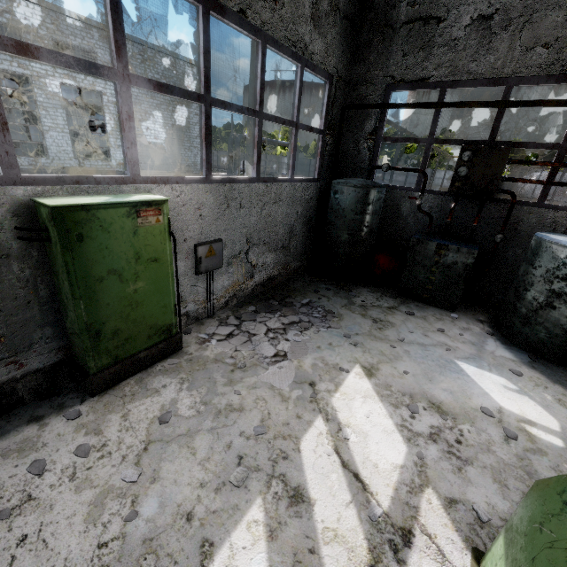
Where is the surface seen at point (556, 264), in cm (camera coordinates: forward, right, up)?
(511, 493, 34)

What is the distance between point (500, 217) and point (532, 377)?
3777 millimetres

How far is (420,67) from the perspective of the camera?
6805 millimetres

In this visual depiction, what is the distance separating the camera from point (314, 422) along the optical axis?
370 centimetres

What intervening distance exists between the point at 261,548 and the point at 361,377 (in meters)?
2.66

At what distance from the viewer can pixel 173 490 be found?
2814 mm

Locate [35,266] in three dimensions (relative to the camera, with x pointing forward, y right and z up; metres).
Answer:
(3.23, -2.83, 0.20)

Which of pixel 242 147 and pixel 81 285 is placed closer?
pixel 81 285

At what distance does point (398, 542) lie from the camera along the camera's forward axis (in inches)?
102

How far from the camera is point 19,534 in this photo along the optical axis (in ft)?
7.88

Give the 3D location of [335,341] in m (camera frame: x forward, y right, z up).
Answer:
(5.43, 0.99, -1.11)

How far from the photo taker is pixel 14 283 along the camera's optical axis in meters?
3.12

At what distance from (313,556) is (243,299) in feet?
15.8

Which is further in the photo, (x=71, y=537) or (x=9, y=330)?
(x=9, y=330)

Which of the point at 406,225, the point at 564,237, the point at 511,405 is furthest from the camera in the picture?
the point at 406,225

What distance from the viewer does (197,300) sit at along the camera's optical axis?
5461mm

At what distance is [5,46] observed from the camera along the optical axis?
2604 mm

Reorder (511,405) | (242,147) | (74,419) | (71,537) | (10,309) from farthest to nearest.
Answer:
1. (242,147)
2. (511,405)
3. (74,419)
4. (10,309)
5. (71,537)

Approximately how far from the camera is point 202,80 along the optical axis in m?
4.30

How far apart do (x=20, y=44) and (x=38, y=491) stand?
13.9ft

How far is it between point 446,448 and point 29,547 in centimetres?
427

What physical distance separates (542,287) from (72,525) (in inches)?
299
